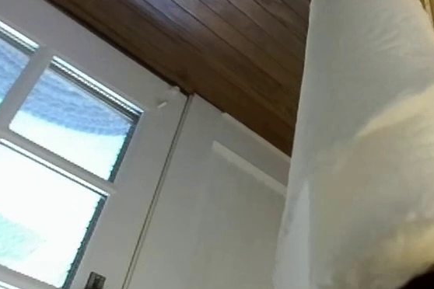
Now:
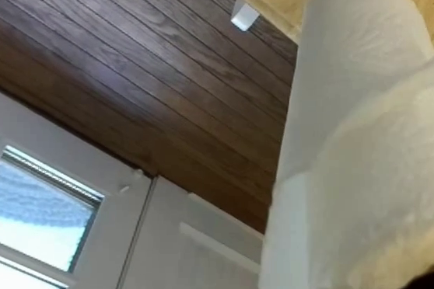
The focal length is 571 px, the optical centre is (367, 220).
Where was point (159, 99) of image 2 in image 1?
[197, 18]
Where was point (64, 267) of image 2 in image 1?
[105, 176]
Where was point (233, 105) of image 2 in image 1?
[269, 29]
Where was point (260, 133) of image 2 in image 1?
[294, 59]
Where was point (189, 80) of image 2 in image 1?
[227, 1]
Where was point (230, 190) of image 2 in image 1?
[261, 113]
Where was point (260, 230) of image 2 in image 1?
[287, 153]
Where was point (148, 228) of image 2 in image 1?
[183, 144]
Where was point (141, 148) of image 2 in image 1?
[178, 66]
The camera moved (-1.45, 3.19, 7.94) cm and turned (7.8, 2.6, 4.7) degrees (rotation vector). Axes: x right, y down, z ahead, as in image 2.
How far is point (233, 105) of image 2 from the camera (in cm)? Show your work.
Match in image 1: (269, 29)
Lens distortion: small
Without the rotation = (269, 29) rotated by (-7.8, -2.6, -4.7) degrees = (234, 120)
Disparity in y = 120 - 105 = 15 px
Pixels from centre = 120 - 220 = -100 px
Depth = (focal length * move down - pixels from centre * move ahead) / disparity = (571 * 3.19 - (-100) * 7.94) / 15 = (1821.49 - (-794)) / 15 = 2615.49 / 15 = 174.4 cm
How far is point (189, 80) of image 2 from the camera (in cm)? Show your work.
Match in image 1: (227, 1)
Lens distortion: small
Without the rotation = (227, 1) rotated by (-7.8, -2.6, -4.7) degrees = (191, 97)
Disparity in y = 97 - 80 = 17 px
Pixels from centre = 97 - 220 = -123 px
Depth = (focal length * move down - pixels from centre * move ahead) / disparity = (571 * 3.19 - (-123) * 7.94) / 17 = (1821.49 - (-976.62)) / 17 = 2798.11 / 17 = 164.6 cm
